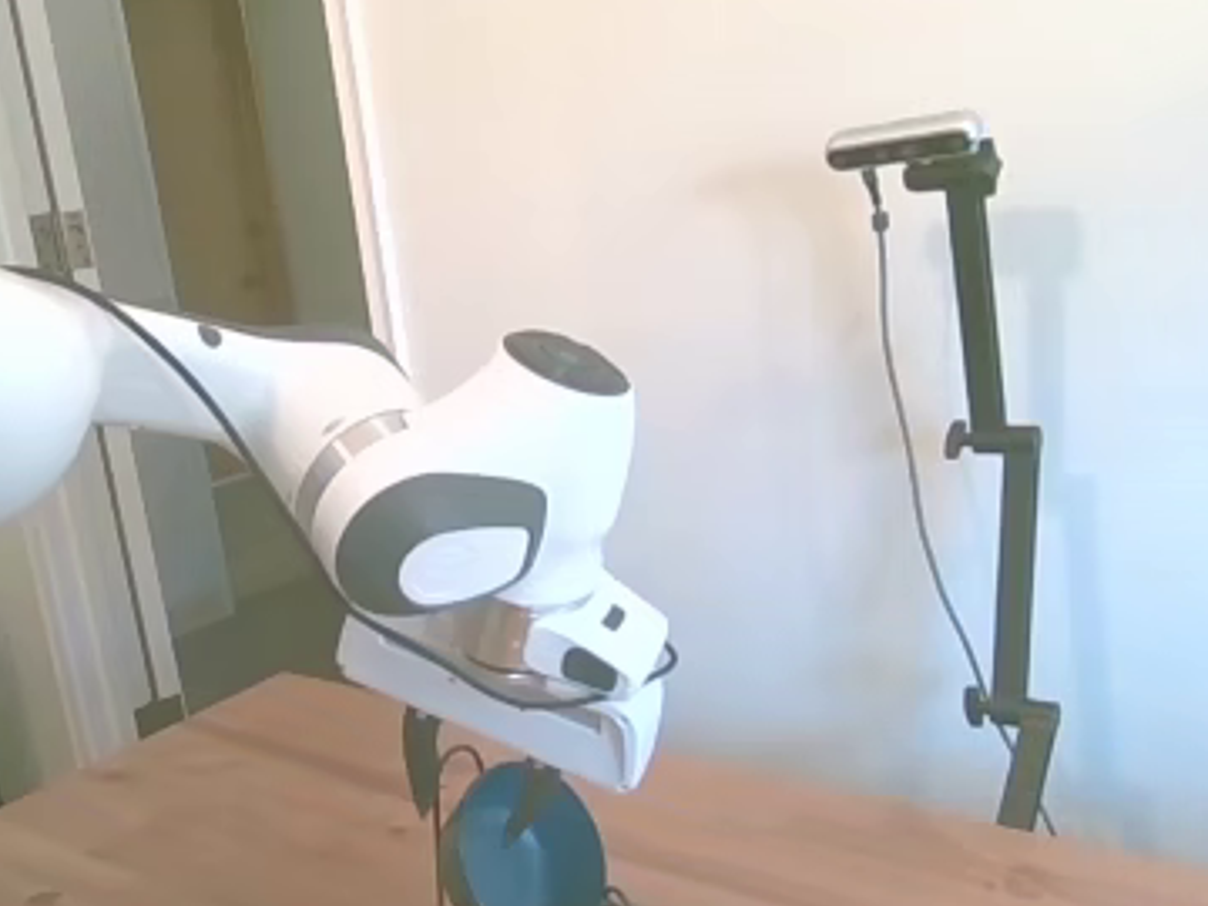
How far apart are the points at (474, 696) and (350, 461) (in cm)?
20.8
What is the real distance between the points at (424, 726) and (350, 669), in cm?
5.8
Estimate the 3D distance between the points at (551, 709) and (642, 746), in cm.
5.6
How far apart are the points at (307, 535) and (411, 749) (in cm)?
23.3
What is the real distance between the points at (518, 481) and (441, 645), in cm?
16.7
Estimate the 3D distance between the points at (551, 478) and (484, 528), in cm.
5.0
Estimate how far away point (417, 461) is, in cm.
62.2
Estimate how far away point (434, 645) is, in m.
0.778
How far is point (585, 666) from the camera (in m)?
0.716
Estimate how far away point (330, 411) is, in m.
0.657
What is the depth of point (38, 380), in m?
0.489
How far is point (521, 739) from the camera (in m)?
0.781
